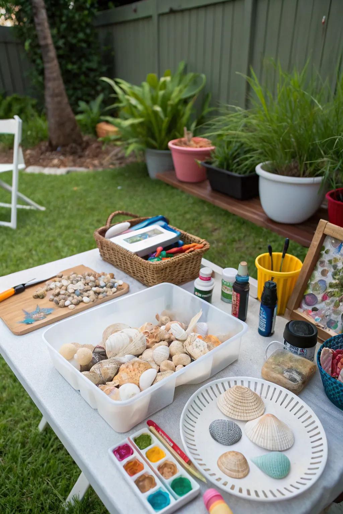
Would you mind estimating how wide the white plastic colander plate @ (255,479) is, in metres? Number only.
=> 0.259
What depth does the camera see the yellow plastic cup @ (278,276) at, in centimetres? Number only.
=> 122.0
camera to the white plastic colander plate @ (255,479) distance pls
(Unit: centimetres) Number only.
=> 87.4
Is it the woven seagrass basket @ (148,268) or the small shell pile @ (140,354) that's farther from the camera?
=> woven seagrass basket
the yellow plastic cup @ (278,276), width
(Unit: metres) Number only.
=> 0.100
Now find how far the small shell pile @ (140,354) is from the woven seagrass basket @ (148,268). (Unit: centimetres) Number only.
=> 27.7
